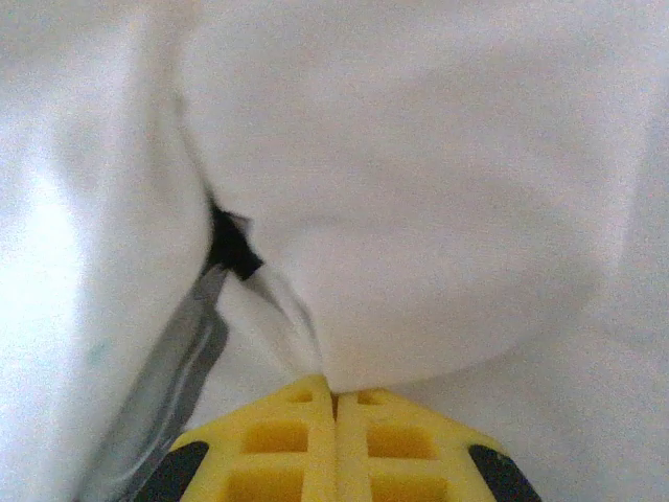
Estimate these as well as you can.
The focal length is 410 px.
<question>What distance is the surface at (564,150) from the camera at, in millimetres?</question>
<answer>106 millimetres</answer>
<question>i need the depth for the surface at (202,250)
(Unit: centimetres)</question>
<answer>10.8 centimetres</answer>
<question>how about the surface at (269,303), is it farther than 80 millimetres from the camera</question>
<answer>yep</answer>
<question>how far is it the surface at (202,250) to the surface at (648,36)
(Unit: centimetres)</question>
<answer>12.9 centimetres</answer>
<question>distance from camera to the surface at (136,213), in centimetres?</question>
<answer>10.7 centimetres</answer>
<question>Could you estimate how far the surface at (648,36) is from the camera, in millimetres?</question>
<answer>106 millimetres</answer>
